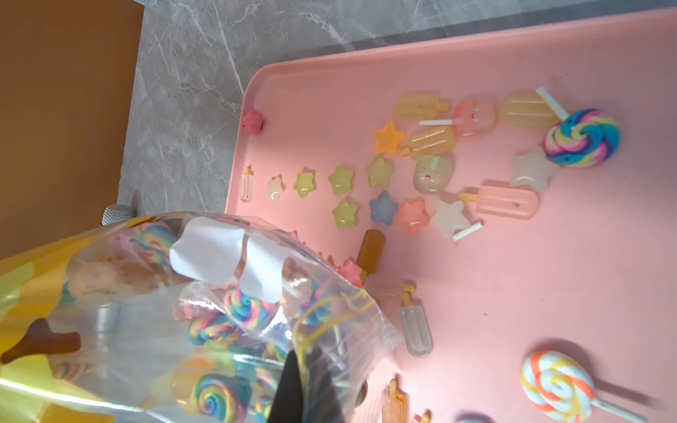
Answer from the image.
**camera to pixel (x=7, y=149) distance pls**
About 0.448 m

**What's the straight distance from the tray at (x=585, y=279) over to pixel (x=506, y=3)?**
About 0.145 m

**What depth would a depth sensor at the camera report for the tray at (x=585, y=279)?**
About 0.156 m

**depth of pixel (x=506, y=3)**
About 0.181 m

